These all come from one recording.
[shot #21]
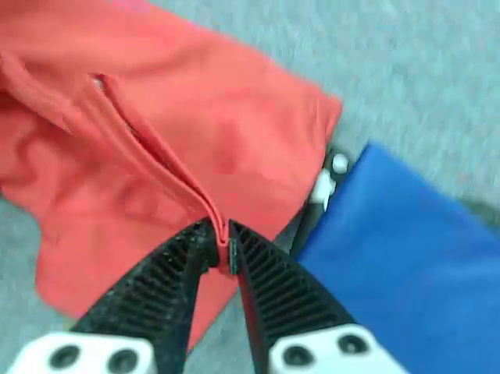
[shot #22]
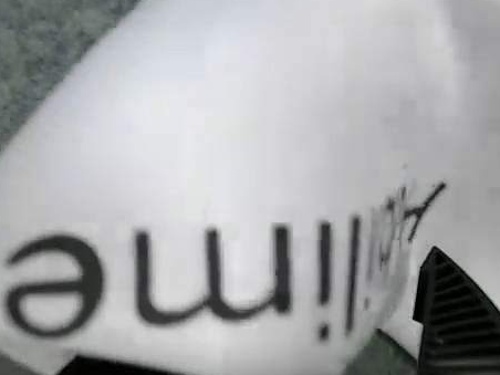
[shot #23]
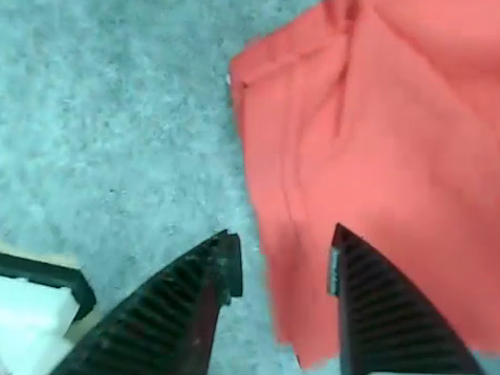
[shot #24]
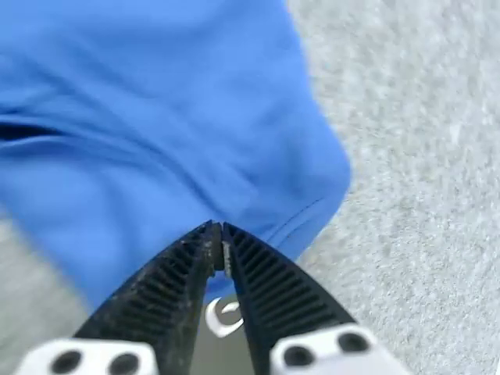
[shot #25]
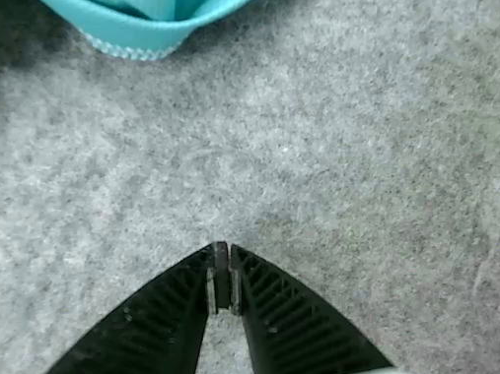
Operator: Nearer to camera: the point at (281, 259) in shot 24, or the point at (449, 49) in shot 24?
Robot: The point at (281, 259) in shot 24
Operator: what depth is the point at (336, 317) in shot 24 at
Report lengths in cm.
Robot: Roughly 8.7 centimeters
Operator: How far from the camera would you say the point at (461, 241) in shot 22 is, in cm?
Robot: Roughly 14.0 centimeters
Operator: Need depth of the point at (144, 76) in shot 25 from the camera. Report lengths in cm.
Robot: Roughly 13.0 centimeters
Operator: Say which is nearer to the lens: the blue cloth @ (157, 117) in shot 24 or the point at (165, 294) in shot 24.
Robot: The point at (165, 294) in shot 24
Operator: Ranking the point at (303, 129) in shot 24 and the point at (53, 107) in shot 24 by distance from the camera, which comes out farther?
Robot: The point at (303, 129) in shot 24
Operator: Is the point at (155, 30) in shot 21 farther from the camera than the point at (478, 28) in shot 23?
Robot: Yes
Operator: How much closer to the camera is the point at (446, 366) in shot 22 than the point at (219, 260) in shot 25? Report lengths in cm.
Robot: 3.0 centimeters
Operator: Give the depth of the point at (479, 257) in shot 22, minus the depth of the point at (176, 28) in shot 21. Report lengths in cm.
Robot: -9.1 centimeters
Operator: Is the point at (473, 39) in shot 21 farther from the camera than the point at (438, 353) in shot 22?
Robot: Yes
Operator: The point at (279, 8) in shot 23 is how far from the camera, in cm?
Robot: Roughly 13.0 centimeters
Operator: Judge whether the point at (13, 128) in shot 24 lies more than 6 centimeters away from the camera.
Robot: Yes
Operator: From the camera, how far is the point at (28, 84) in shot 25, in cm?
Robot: Roughly 12.7 centimeters
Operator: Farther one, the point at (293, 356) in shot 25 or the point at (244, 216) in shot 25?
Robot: The point at (244, 216) in shot 25
